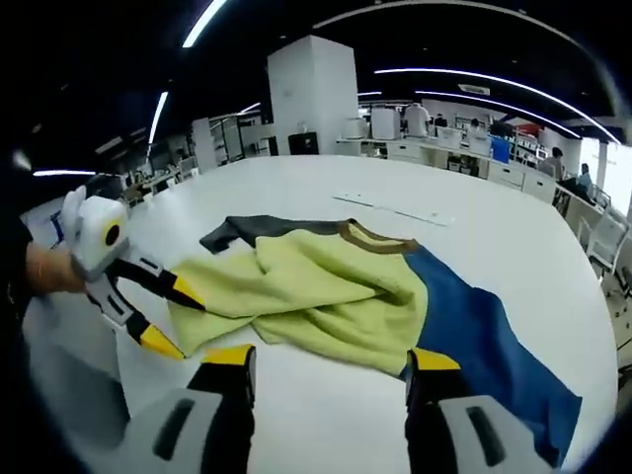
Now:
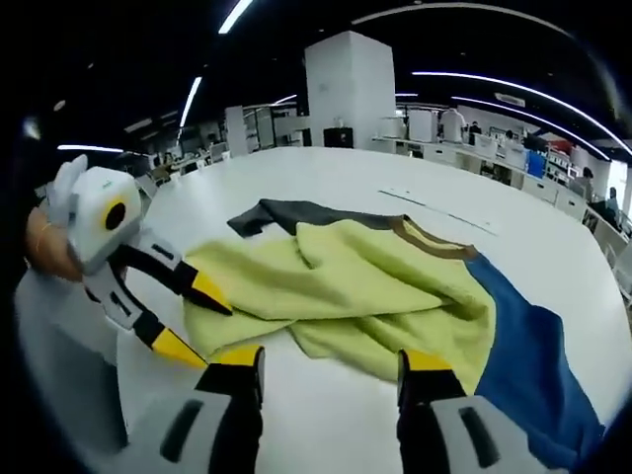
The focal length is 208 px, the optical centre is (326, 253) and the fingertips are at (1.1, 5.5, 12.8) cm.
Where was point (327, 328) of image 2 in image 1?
[280, 320]
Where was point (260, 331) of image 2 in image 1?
[229, 327]
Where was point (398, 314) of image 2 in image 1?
[335, 305]
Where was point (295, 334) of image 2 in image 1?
[256, 327]
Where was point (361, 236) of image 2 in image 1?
[310, 242]
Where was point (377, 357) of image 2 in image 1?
[320, 341]
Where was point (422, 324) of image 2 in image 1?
[358, 311]
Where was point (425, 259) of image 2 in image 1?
[365, 257]
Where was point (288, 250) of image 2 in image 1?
[250, 261]
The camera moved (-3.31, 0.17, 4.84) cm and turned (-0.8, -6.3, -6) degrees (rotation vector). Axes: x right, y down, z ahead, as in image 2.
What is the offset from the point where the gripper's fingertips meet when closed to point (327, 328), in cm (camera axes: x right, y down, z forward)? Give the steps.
In image 1: (280, 320)
Lens distortion: too large to triangulate
Depth ≈ 16.7 cm
Right of the camera ≈ 0.1 cm
Down from the camera ≈ 6.3 cm
Offset = (right, down, depth) − fingertips = (0.1, 6.3, 16.7) − (1.1, 5.5, 12.8) = (-1.0, 0.8, 3.9) cm
Is that point where the fingertips would close? no
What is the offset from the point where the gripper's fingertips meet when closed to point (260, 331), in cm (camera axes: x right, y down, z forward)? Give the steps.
In image 1: (229, 327)
Lens distortion: too large to triangulate
Depth ≈ 16.4 cm
Right of the camera ≈ -5.7 cm
Down from the camera ≈ 6.7 cm
Offset = (right, down, depth) − fingertips = (-5.7, 6.7, 16.4) − (1.1, 5.5, 12.8) = (-6.8, 1.2, 3.6) cm
Is that point where the fingertips would close? no
